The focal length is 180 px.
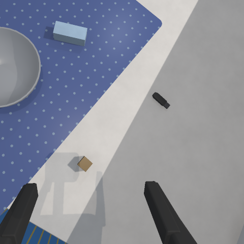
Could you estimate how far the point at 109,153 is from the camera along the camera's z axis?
40.6 cm

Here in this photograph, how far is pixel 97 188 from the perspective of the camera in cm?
38.7

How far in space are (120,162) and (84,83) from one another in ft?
0.671

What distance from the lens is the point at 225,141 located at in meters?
0.484

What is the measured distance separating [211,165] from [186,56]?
279 millimetres

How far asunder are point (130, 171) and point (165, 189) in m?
0.089

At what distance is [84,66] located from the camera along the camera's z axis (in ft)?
1.377

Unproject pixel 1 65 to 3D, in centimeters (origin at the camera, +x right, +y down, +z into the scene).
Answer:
(-27.5, -12.9, 36.6)

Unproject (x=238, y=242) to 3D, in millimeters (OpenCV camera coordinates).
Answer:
(256, 273, 450)

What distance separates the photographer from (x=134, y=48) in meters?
0.460

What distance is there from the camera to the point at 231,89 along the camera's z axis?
51.2cm

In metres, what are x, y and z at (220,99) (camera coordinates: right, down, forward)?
(0.245, -0.057, 0.500)

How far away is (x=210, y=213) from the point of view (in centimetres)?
44.6

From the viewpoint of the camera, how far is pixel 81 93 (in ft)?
1.340

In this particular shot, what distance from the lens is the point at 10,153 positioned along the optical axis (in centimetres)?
35.0
